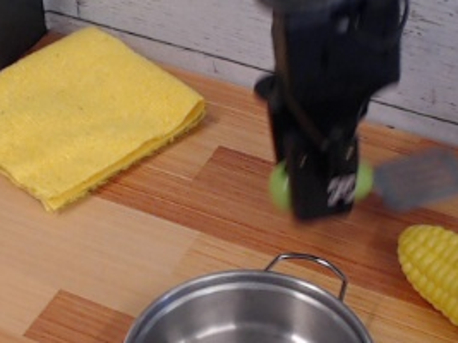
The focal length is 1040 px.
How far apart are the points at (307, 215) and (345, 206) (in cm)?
1.9
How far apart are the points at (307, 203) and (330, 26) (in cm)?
8.0
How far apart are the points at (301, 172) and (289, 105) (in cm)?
4.4
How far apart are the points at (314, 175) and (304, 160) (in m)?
0.010
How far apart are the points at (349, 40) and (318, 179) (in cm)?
6.0
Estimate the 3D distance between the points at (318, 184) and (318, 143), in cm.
3.0
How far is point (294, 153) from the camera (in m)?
0.434
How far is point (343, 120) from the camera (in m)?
0.415
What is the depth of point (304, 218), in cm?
46.3
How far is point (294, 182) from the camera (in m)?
0.451
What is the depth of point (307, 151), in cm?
43.3
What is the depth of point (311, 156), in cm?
43.5
